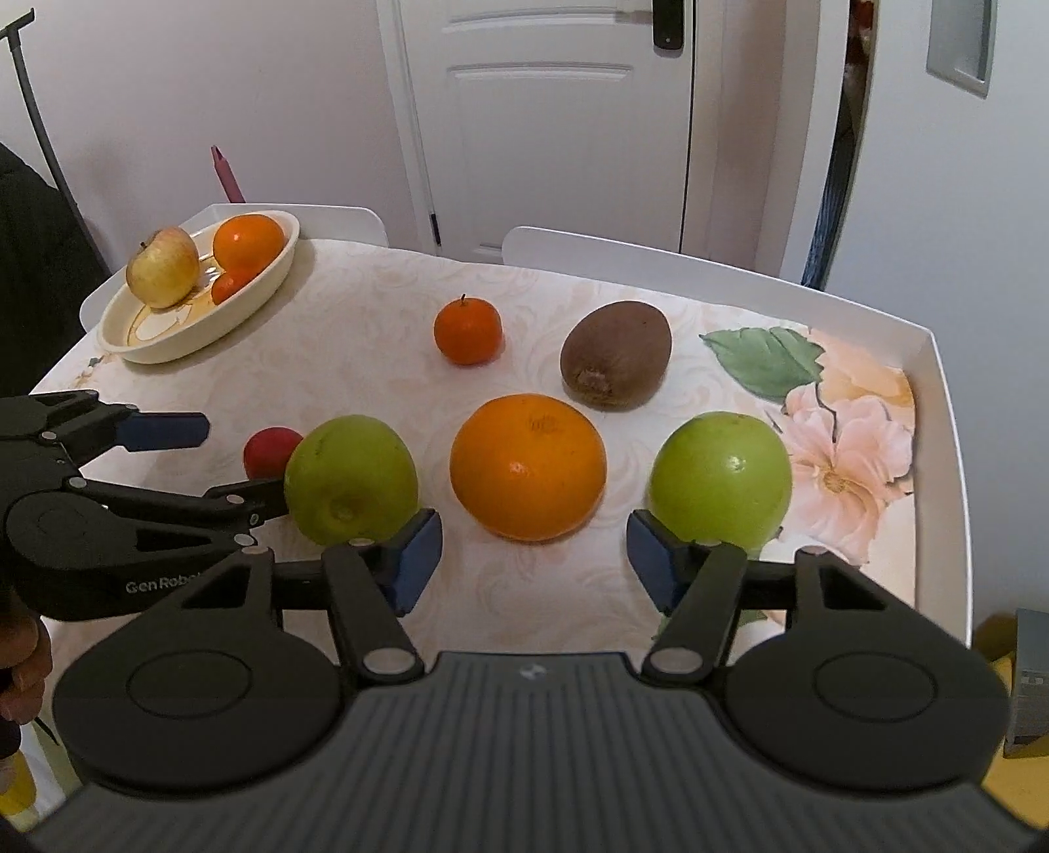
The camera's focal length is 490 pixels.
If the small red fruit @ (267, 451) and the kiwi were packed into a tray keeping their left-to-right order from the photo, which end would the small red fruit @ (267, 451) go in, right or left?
Left.
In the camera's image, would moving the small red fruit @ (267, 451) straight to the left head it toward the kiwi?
No.
